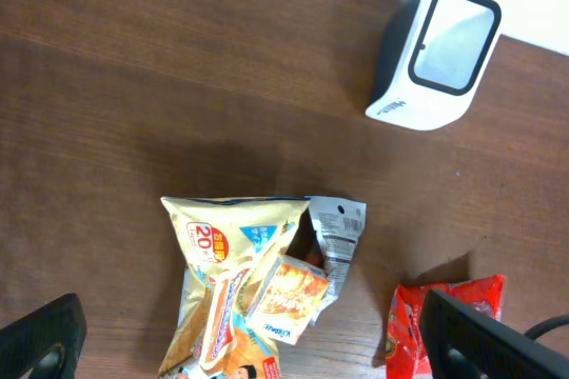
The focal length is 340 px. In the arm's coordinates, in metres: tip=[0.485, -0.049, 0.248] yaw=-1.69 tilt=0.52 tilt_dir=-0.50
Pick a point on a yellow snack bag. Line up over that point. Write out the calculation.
Yellow snack bag: at (234, 232)
Where the gripper would land: (206, 237)
Offset right in the picture ≈ 0.024 m
Offset up in the picture ≈ 0.003 m
Picture right, in the arm's axes = (cos(yaw), sin(yaw)) = (cos(-1.69), sin(-1.69)) = (-0.119, -0.993)
Picture up, in the arm's axes = (-sin(yaw), cos(yaw)) = (0.993, -0.119)
Move = offset right × picture right + offset up × picture up = 0.024 × (-0.119, -0.993) + 0.003 × (0.993, -0.119) = (0.000, -0.024) m
New position = tip + move = (0.485, -0.049) + (0.000, -0.024) = (0.485, -0.073) m
Distance to move = √(0.000² + (-0.024)²) = 0.024 m
Lined up before the move (within 0.02 m)? 0.024 ≥ 0.02, so no
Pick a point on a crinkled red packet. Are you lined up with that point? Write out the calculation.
Crinkled red packet: at (477, 293)
Where the gripper would land: (206, 237)
Offset right in the picture ≈ 0.299 m
Offset up in the picture ≈ -0.070 m
Picture right, in the arm's axes = (cos(yaw), sin(yaw)) = (cos(-1.69), sin(-1.69)) = (-0.119, -0.993)
Picture up, in the arm's axes = (-sin(yaw), cos(yaw)) = (0.993, -0.119)
Move = offset right × picture right + offset up × picture up = 0.299 × (-0.119, -0.993) + (-0.070) × (0.993, -0.119) = (-0.105, -0.289) m
New position = tip + move = (0.485, -0.049) + (-0.105, -0.289) = (0.380, -0.338) m
Distance to move = √((-0.105)² + (-0.289)²) = 0.307 m
Lined up (within 0.02 m)? 0.307 ≥ 0.02, so no
